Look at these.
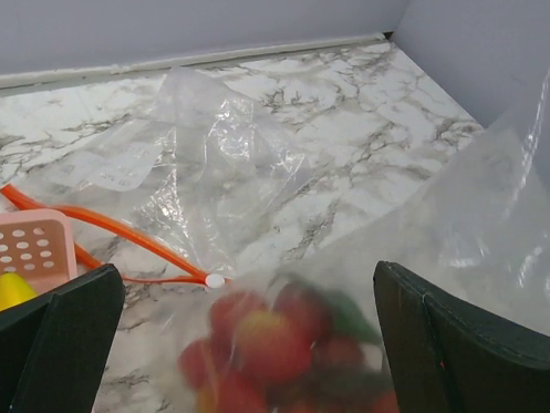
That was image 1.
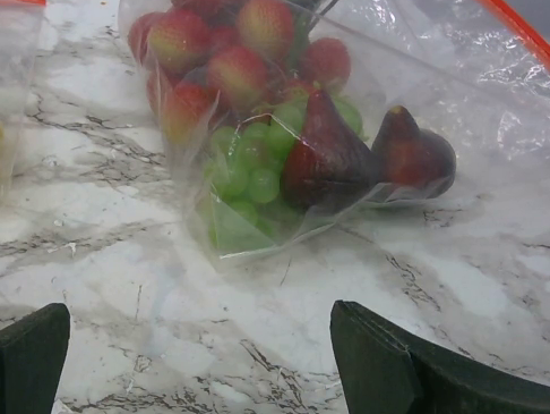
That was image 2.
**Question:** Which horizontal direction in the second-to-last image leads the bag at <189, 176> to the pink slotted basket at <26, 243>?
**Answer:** Left

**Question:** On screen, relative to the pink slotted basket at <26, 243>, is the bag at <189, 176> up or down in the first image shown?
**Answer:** Up

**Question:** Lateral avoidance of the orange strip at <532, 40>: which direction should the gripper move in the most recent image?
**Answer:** Left

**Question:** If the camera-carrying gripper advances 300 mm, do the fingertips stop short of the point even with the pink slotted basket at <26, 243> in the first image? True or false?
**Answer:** False

